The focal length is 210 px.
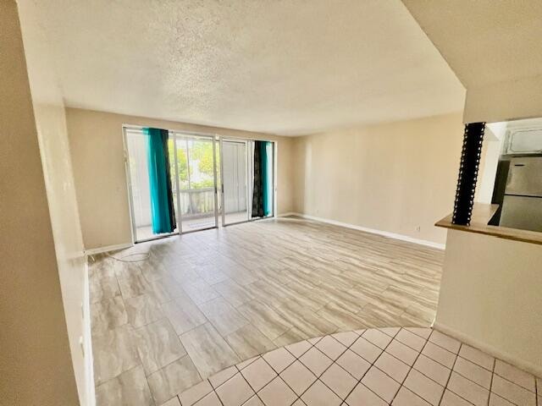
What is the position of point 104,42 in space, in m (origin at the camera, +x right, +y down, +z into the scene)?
(-1.23, -1.18, 1.57)

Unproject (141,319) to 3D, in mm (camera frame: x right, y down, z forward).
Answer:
(-1231, 1103, 2021)

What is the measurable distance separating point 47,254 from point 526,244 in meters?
2.68

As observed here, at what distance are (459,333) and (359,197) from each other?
342 centimetres

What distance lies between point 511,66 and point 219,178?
4.55 metres

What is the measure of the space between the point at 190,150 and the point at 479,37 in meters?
5.20

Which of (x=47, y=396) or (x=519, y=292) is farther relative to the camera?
(x=519, y=292)

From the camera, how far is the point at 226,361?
1570 millimetres

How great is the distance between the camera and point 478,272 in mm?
1689

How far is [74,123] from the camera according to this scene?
10.8ft

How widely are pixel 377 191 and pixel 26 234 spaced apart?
5.01 meters

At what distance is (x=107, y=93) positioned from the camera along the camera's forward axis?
2609 millimetres

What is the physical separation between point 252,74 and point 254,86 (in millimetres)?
305

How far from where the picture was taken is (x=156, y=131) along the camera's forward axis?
13.3 ft

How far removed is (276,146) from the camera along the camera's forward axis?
20.0ft

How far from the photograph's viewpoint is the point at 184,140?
16.8 ft

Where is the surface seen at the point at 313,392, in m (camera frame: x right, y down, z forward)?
(0.27, 1.20, 1.35)

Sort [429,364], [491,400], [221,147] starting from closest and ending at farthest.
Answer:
[491,400], [429,364], [221,147]

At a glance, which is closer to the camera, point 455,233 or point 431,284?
point 455,233

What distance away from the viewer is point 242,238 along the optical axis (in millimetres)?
4379

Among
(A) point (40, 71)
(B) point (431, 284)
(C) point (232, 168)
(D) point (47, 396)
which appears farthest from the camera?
(C) point (232, 168)

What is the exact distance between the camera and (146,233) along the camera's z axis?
190 inches

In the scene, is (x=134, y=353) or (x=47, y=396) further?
(x=134, y=353)
